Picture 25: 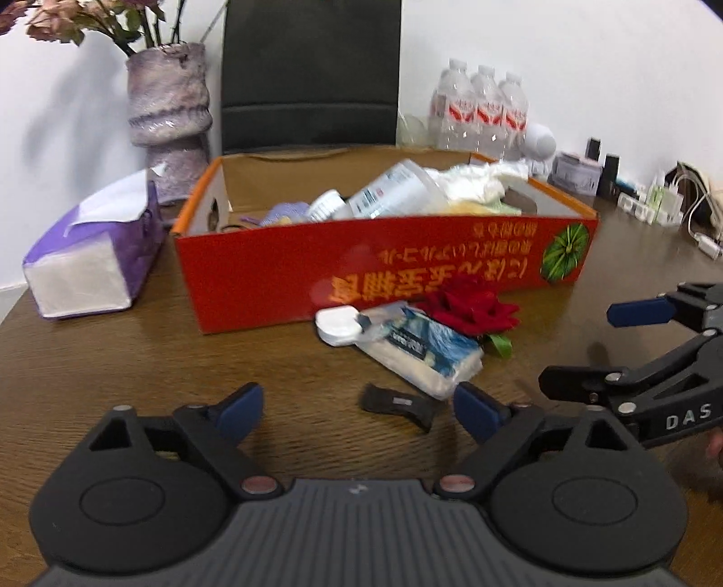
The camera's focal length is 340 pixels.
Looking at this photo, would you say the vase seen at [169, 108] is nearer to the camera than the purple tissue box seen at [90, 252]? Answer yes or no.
No.
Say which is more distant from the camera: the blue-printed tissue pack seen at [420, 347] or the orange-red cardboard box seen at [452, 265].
The orange-red cardboard box.
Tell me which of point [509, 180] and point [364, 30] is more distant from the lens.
Point [364, 30].
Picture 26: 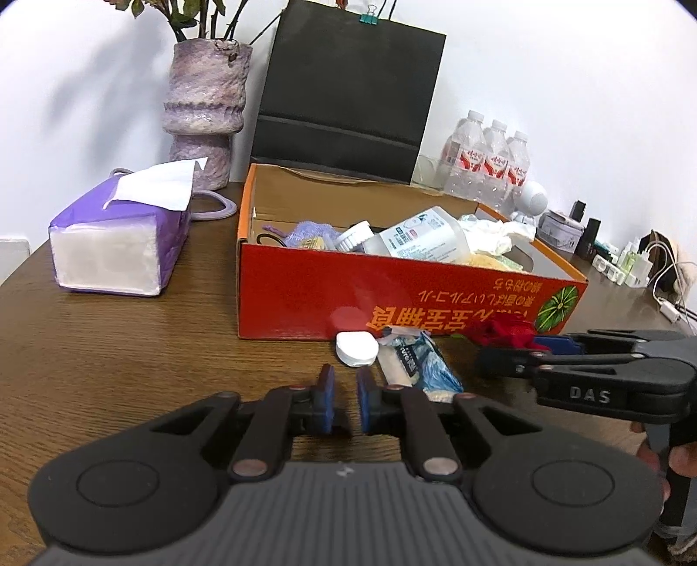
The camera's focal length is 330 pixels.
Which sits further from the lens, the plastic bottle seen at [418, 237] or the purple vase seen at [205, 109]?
The purple vase.
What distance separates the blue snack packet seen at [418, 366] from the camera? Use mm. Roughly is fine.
200mm.
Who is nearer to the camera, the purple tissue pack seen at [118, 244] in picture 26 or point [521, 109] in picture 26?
The purple tissue pack seen at [118, 244] in picture 26.
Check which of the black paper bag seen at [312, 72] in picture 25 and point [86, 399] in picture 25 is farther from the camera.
The black paper bag seen at [312, 72] in picture 25.
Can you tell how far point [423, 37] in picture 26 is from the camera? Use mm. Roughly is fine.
378mm.
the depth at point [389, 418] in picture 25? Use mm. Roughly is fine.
162mm.
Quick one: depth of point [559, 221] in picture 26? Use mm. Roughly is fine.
673mm.
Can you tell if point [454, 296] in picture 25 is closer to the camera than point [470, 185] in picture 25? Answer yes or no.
Yes.
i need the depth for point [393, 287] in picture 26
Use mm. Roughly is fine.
210mm.
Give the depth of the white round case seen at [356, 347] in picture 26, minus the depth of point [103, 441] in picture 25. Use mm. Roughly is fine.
144mm.
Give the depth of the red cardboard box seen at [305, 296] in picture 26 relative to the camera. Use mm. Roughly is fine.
199mm.
